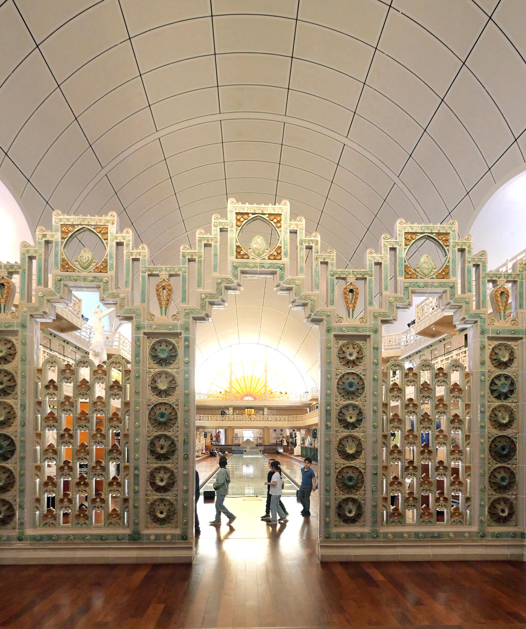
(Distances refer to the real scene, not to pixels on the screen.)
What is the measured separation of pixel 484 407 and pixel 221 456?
6.30 metres

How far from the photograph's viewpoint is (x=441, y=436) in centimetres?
1059

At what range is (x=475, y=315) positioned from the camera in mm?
10750

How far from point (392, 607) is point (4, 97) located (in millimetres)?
12393

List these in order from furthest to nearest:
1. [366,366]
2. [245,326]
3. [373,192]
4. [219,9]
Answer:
[245,326], [373,192], [219,9], [366,366]

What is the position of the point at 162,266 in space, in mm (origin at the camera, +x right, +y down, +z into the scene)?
(-1792, -850, 10703)

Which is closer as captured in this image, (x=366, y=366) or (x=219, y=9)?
(x=366, y=366)

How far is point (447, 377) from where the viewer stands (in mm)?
10664

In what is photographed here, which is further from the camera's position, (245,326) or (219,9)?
(245,326)

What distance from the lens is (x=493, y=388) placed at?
10.7 m

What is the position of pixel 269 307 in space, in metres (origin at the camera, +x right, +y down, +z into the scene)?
(0.50, -0.52, 45.03)

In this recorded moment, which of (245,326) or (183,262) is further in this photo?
(245,326)

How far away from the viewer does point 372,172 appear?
63.9ft

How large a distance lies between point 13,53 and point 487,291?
10.7 m

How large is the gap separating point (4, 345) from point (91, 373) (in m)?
1.58

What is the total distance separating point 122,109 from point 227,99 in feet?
10.9

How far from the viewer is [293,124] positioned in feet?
63.3

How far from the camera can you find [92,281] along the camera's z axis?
10516mm

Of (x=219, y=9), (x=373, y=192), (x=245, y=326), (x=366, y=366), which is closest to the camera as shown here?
(x=366, y=366)

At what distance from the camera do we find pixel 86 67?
1438cm

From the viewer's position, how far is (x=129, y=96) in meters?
16.3

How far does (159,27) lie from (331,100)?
17.8 ft

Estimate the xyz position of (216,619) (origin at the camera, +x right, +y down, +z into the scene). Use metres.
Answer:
(-0.57, 3.74, 7.36)
